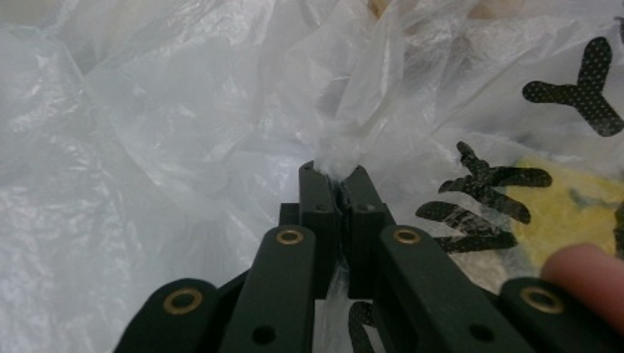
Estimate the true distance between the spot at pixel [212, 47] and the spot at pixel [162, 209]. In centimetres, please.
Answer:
approx 8.7 centimetres
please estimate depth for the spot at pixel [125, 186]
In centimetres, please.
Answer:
The spot at pixel [125, 186] sits about 15.1 centimetres away.
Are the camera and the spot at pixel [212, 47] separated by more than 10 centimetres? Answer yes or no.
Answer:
Yes.
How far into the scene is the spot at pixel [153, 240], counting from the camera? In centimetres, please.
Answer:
About 13.8 centimetres from the camera.
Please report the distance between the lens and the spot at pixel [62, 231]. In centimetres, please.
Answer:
14.4 centimetres from the camera.
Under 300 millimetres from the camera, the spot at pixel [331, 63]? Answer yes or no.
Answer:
Yes.
